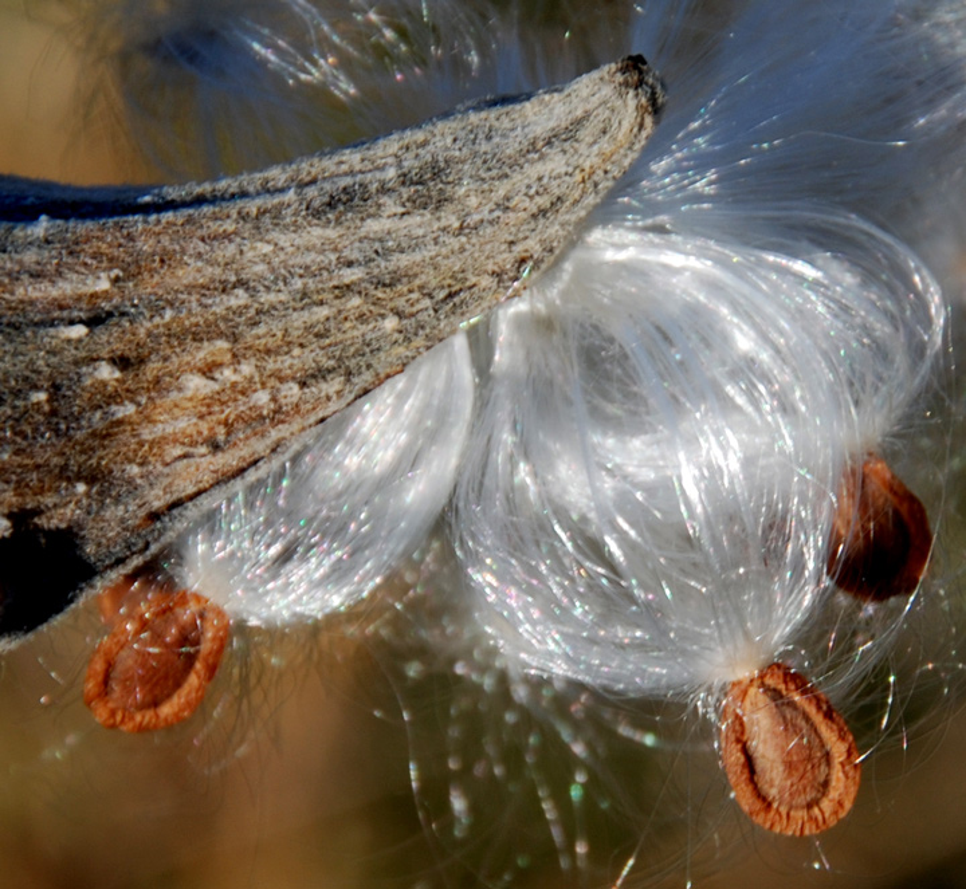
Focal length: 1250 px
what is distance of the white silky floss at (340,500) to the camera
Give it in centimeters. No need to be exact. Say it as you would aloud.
six centimetres

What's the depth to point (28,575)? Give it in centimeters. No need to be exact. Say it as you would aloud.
five centimetres

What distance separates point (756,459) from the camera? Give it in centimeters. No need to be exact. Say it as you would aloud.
five centimetres

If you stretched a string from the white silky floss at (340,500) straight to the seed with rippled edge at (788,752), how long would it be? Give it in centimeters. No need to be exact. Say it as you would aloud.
two centimetres

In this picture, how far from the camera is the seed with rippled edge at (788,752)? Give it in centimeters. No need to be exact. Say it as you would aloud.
six centimetres

